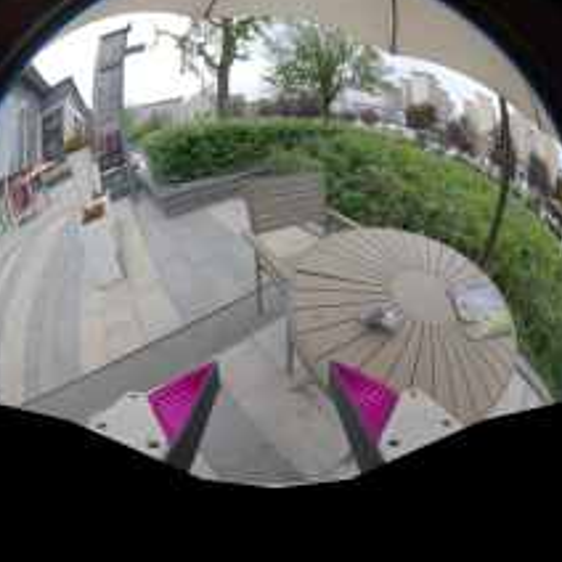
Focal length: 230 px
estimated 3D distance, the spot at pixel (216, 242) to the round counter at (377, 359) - 7 feet
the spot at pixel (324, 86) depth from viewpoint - 14 feet
